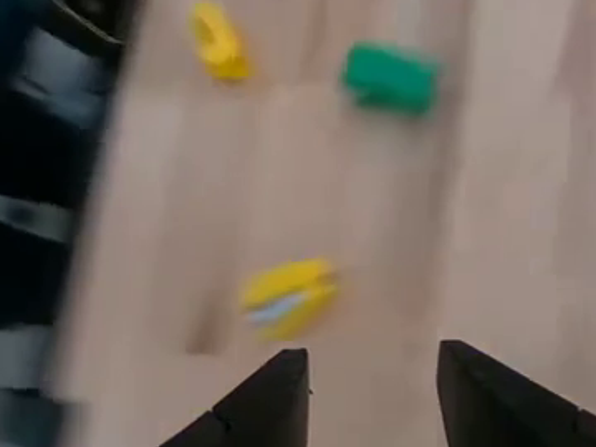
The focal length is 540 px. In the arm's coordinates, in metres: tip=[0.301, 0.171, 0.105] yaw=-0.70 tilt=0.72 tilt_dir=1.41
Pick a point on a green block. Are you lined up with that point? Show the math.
Green block: pixel (389, 75)
Going straight down, the gripper lands at: (462, 382)
Gap right in the picture ≈ -0.017 m
Gap up in the picture ≈ 0.121 m
Picture right, in the arm's axes = (cos(yaw), sin(yaw)) = (cos(-0.70), sin(-0.70)) = (0.765, -0.644)
Picture up, in the arm's axes = (-sin(yaw), cos(yaw)) = (0.644, 0.765)
Move = gap right · picture right + gap up · picture up = -0.017 · (0.765, -0.644) + 0.121 · (0.644, 0.765) = (0.065, 0.104) m
New position = tip + move = (0.301, 0.171) + (0.065, 0.104) = (0.366, 0.275) m
Distance to move = √(0.065² + 0.104²) = 0.123 m
Lined up (within 0.02 m)? 0.123 ≥ 0.02, so no
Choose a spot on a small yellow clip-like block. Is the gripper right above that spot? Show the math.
Small yellow clip-like block: pixel (221, 50)
Going straight down, the gripper lands at: (462, 382)
Gap right in the picture ≈ -0.096 m
Gap up in the picture ≈ 0.153 m
Picture right, in the arm's axes = (cos(yaw), sin(yaw)) = (cos(-0.70), sin(-0.70)) = (0.765, -0.644)
Picture up, in the arm's axes = (-sin(yaw), cos(yaw)) = (0.644, 0.765)
Move = gap right · picture right + gap up · picture up = -0.096 · (0.765, -0.644) + 0.153 · (0.644, 0.765) = (0.025, 0.179) m
New position = tip + move = (0.301, 0.171) + (0.025, 0.179) = (0.326, 0.350) m
Distance to move = √(0.025² + 0.179²) = 0.181 m
Lined up (within 0.02 m)? 0.181 ≥ 0.02, so no
